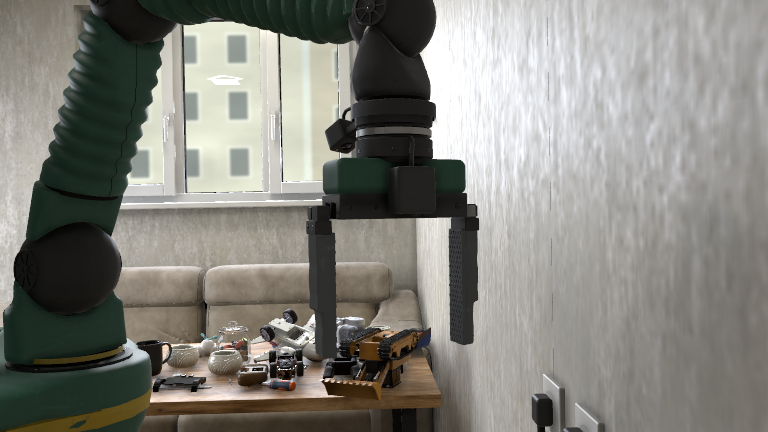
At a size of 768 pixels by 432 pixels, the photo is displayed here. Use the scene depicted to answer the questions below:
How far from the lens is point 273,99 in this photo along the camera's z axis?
11.413 ft

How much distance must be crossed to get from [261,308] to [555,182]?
239.5 centimetres

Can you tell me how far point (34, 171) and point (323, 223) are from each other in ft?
11.046

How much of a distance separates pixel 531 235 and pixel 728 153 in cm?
58.7

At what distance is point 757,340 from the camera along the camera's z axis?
457mm

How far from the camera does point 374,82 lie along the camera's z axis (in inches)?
20.29

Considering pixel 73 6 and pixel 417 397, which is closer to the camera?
pixel 417 397

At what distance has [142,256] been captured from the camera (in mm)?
3402

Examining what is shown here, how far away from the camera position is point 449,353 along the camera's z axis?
7.111 ft

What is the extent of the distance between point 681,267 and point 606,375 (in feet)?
0.747

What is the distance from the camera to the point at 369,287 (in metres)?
3.151

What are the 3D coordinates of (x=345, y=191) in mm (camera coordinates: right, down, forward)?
(-29, -19, 507)

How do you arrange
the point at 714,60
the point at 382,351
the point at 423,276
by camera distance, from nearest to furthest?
the point at 714,60 → the point at 382,351 → the point at 423,276

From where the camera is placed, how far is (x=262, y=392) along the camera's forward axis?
184.1 centimetres

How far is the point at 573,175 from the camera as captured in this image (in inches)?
33.48

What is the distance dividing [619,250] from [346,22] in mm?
378

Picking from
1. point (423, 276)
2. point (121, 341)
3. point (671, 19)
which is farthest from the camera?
point (423, 276)

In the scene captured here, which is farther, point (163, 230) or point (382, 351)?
point (163, 230)

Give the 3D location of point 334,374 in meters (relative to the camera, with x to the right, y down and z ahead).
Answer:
(-0.147, 0.472, 1.971)

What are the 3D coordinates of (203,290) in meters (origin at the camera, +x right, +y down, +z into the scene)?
(-0.861, 0.355, 3.158)

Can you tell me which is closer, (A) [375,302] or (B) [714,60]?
(B) [714,60]

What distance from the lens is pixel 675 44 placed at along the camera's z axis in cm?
56.8

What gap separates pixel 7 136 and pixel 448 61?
2505 mm
